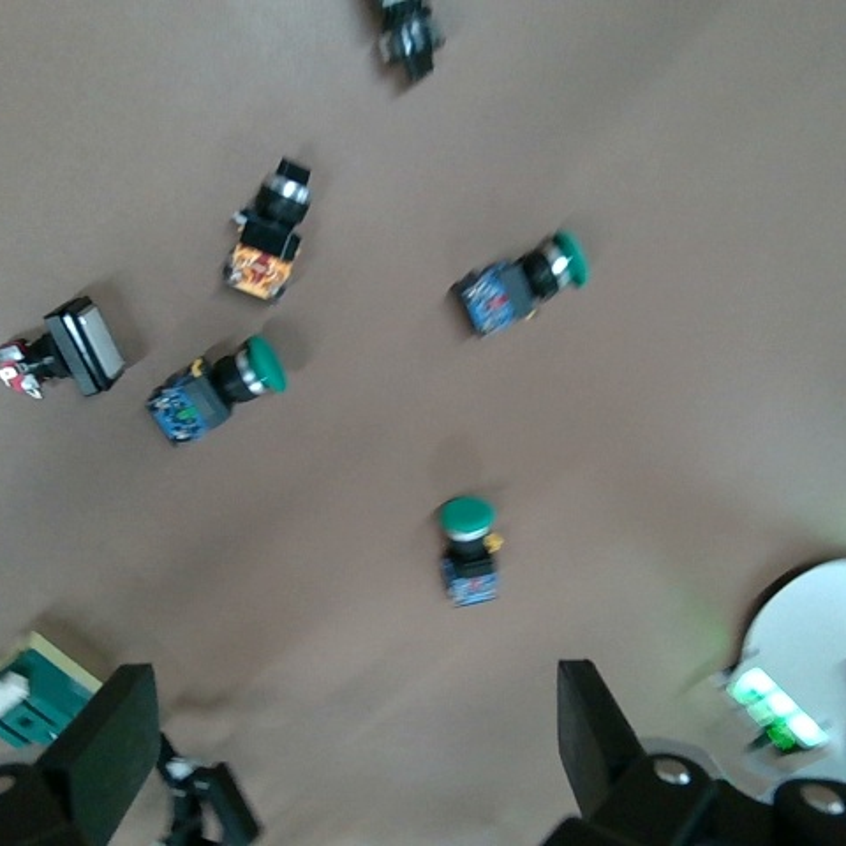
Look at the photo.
Question: Please tell me how far I should go up or down in the gripper's own frame to center on the load switch near (29, 693). Report lengths in inches.
Answer: down: 5.7in

Question: which way to nudge the arm for the load switch near (29, 693), left or right
Answer: left

Question: Approach-axis distance from fingertips to the load switch near (29, 693), please. Report lengths in inches.
Answer: about 10.2in

